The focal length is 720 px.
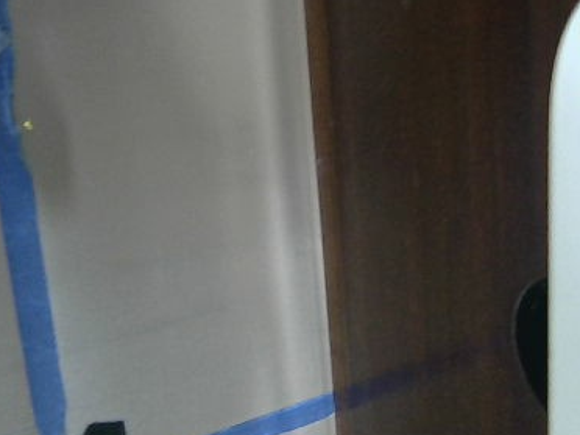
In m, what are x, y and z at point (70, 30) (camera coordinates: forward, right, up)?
(0.208, -0.064, 0.055)

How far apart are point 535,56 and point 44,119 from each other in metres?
0.136

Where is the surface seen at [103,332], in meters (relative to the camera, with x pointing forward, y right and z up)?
(0.232, -0.059, -0.037)

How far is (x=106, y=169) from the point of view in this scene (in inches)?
8.74

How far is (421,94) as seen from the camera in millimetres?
195

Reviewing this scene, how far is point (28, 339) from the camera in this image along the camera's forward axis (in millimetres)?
221

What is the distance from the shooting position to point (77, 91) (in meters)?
0.213

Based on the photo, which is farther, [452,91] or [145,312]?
[145,312]

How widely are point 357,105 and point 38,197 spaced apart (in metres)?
0.101

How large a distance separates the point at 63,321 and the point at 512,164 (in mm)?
141

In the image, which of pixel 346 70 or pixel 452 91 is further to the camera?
pixel 346 70

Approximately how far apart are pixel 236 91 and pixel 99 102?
4.6 centimetres

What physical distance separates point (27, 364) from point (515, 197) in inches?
5.93

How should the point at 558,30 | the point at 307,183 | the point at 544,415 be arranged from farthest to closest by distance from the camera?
1. the point at 307,183
2. the point at 544,415
3. the point at 558,30

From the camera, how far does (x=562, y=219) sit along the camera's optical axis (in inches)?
4.74

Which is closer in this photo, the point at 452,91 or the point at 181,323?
the point at 452,91

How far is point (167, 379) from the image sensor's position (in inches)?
9.71

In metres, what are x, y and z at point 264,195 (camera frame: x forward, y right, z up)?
(0.250, -0.009, 0.008)

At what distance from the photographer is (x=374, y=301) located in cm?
24.1

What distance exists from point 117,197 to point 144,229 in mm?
14

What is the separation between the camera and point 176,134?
0.757 feet

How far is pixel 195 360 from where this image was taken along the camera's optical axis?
0.250m

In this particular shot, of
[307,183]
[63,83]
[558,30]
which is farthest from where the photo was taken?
[307,183]
